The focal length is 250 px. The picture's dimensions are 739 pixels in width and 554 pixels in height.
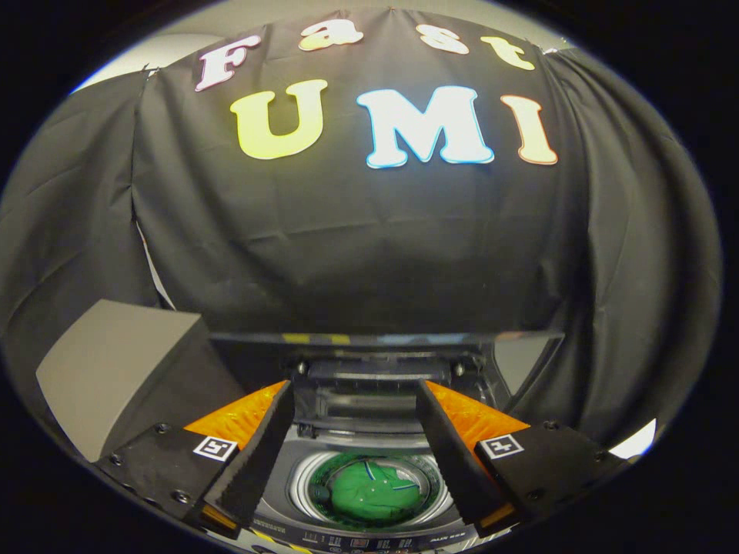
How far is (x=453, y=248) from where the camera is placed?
704 mm

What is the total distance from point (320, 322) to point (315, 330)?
49 millimetres

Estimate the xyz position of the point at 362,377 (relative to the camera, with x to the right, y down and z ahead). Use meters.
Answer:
(-0.005, 0.101, 0.206)

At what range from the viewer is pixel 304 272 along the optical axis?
781mm

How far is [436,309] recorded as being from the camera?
79.4 cm

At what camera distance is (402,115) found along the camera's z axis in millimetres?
549

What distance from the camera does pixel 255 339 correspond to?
0.702 ft

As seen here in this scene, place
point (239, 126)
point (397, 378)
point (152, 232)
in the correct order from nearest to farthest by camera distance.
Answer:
point (397, 378) < point (239, 126) < point (152, 232)

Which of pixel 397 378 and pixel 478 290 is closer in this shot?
pixel 397 378

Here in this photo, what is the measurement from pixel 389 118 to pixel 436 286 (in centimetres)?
58.9

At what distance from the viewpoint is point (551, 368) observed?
74.9cm

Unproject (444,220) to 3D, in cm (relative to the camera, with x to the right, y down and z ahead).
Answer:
(21.1, -18.3, 67.3)

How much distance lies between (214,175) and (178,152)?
0.20 meters

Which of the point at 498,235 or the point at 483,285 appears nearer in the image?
the point at 498,235

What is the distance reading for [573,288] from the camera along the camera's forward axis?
0.69 m

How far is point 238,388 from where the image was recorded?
0.999 ft

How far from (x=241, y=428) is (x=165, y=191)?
95.8cm
